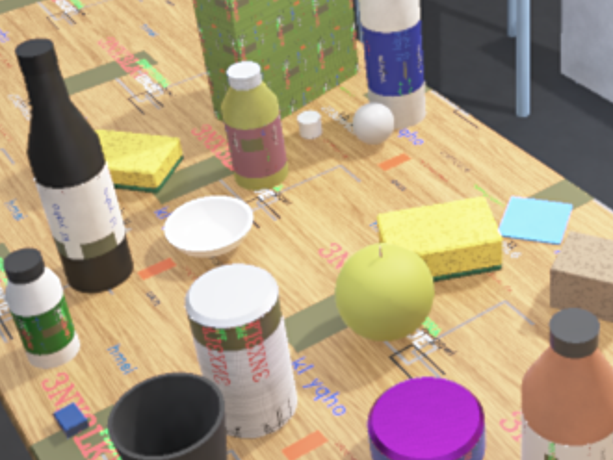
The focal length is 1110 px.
| the point at column 366, row 234 z distance from camera (m) | 1.024 |
| the sponge @ column 140, row 160 z distance from camera (m) | 1.117 |
| the bottle @ column 253, row 130 z distance from camera (m) | 1.056 |
| the can @ column 244, row 347 z distance from camera (m) | 0.786 |
| the tile @ column 535, row 221 z distance from camera (m) | 1.005 |
| the point at column 389, row 308 z distance from camera (m) | 0.863 |
| farther object (the point at column 431, row 440 | the point at column 116, row 355) | point at column 116, row 355 |
